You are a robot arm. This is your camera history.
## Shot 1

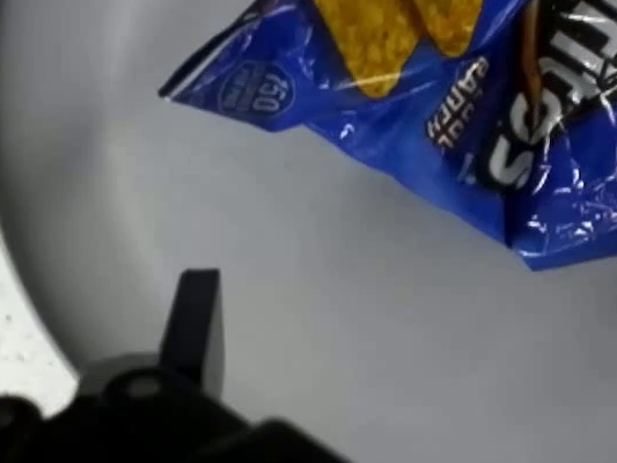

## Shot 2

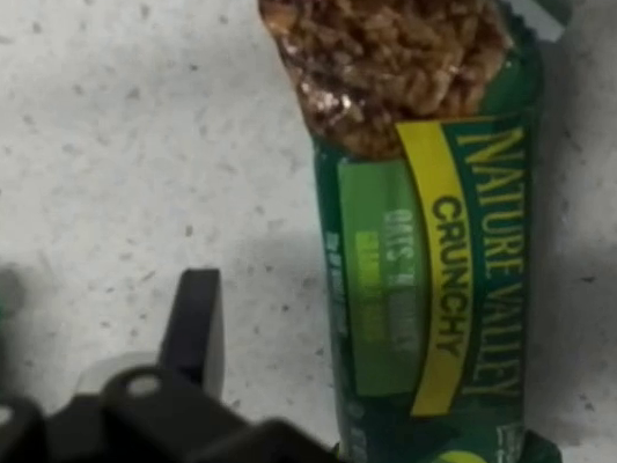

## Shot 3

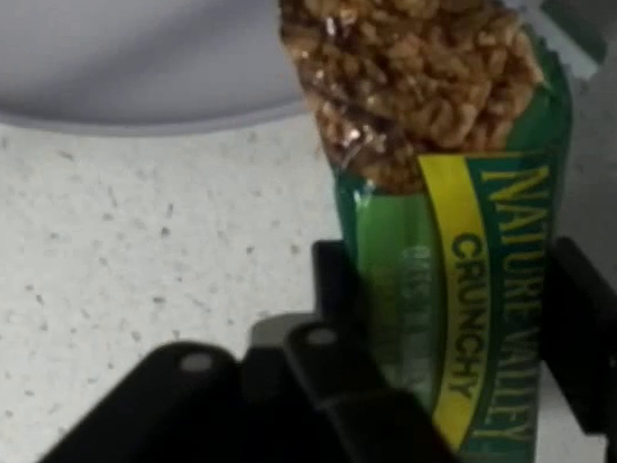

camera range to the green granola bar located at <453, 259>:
0.148 metres
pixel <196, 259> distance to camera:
0.219 metres
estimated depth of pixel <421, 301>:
0.151 metres
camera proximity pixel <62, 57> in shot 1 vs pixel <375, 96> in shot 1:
pixel <375, 96> in shot 1
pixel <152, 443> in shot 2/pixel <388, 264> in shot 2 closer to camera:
pixel <152, 443> in shot 2
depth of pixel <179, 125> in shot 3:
0.184 metres
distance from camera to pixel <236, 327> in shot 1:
0.271 metres
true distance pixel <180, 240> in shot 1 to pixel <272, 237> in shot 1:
0.029 metres
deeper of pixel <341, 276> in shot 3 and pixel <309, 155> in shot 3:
pixel <309, 155> in shot 3
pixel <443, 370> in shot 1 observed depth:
0.273 metres
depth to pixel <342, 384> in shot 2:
0.179 metres
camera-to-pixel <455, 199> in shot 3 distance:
0.144 metres
